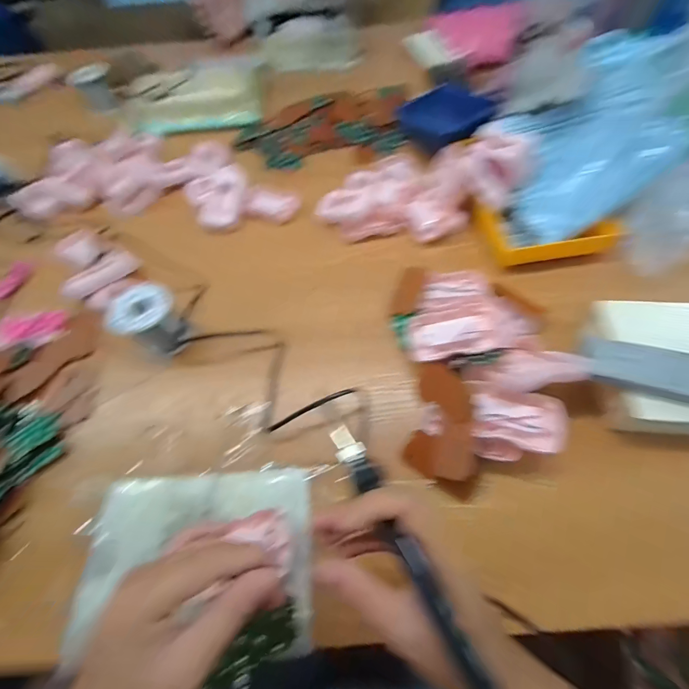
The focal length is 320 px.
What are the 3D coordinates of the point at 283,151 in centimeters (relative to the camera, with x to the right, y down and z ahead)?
(-11.0, -34.9, 57.6)

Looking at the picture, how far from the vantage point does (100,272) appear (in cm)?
42.9

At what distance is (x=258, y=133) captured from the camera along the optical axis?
59.8 cm

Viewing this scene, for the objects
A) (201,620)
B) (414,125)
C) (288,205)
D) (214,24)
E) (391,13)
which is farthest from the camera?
(391,13)

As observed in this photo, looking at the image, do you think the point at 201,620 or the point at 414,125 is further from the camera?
the point at 414,125

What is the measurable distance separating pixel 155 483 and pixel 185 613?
0.613 ft

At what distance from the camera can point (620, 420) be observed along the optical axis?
12.49 inches

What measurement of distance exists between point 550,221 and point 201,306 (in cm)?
46.9

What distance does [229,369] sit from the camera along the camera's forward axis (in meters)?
0.37

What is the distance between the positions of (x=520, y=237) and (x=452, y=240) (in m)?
0.09

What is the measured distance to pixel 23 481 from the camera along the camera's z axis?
1.060 feet

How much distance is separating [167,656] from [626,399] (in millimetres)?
405

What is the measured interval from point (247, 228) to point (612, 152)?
0.49m

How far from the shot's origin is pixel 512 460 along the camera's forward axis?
301 mm

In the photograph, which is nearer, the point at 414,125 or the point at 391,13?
the point at 414,125

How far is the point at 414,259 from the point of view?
0.46 meters

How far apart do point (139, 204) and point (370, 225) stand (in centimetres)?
37.5

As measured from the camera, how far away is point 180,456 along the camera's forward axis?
337mm

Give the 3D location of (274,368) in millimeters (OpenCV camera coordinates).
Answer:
(-83, 29, 377)

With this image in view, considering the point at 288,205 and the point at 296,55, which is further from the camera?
the point at 296,55

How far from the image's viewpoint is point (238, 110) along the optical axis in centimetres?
61.2

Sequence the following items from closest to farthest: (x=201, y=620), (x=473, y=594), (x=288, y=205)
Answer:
(x=201, y=620)
(x=473, y=594)
(x=288, y=205)

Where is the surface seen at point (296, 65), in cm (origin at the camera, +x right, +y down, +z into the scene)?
(-11.0, -64.6, 73.9)
